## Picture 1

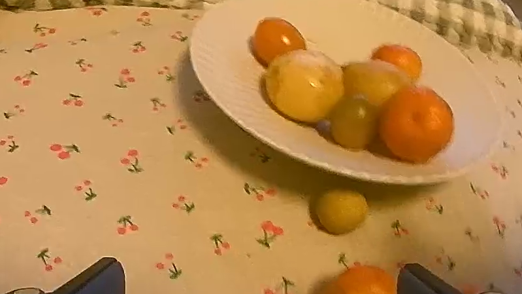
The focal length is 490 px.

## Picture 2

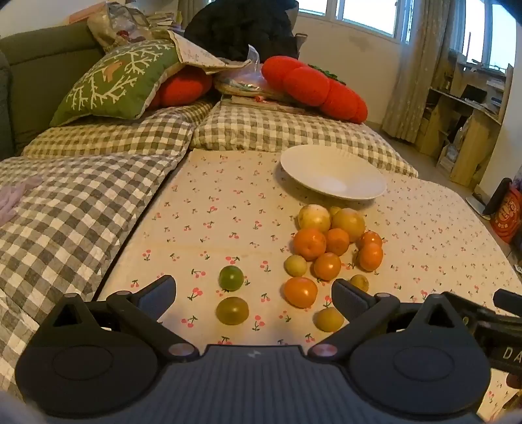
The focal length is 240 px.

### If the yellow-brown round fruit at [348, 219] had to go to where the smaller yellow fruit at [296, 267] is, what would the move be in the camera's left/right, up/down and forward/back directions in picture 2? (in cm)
left 8.2cm / down 5.7cm / back 4.0cm

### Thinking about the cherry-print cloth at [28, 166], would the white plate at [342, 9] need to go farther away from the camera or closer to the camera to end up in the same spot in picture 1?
closer

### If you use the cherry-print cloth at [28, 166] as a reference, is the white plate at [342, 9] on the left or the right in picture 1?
right

